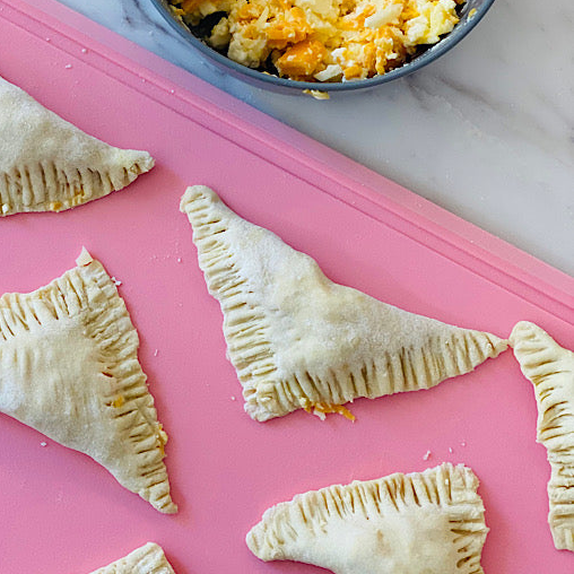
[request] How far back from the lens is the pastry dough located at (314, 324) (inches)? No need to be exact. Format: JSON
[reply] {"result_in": 22}
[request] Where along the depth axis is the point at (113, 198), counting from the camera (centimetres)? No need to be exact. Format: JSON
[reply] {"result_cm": 57}
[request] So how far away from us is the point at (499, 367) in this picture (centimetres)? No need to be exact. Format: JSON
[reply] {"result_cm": 56}
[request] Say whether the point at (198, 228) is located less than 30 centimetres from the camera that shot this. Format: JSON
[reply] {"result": false}
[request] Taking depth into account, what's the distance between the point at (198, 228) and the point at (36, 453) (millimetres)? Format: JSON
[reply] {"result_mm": 111}
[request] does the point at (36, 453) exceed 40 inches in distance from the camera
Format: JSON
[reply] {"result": false}
